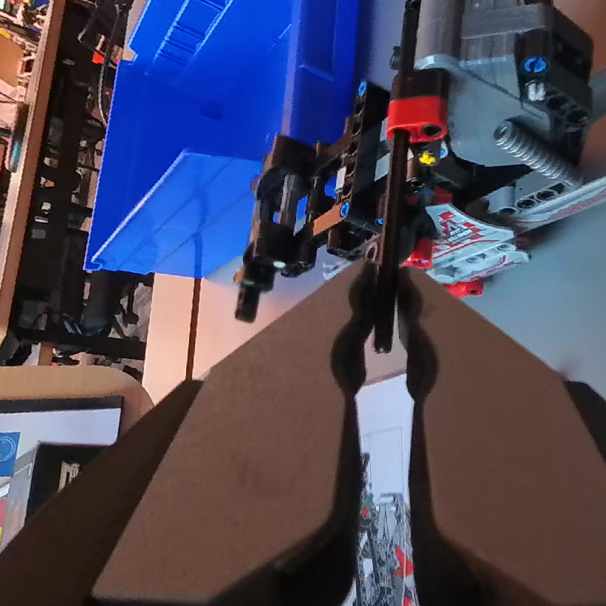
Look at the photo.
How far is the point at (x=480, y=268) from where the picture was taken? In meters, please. roughly 0.219 m
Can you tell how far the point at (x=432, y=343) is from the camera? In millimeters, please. roughly 100 mm
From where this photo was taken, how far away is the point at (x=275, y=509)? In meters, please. roughly 0.075 m
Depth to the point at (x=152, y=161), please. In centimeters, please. roughly 60.5 cm
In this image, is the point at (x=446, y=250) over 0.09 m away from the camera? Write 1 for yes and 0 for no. 1
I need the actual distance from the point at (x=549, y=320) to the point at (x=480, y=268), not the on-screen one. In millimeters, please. roughly 33 mm
